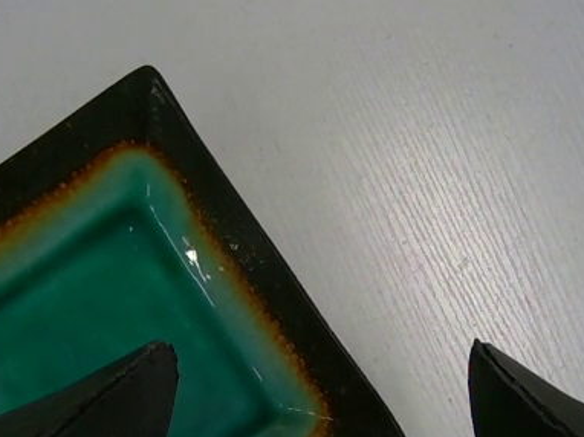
tool tip to the plate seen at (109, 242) along axis - 10.9 centimeters
the plate offset from gripper (L/R) - Left: 10.4 centimeters
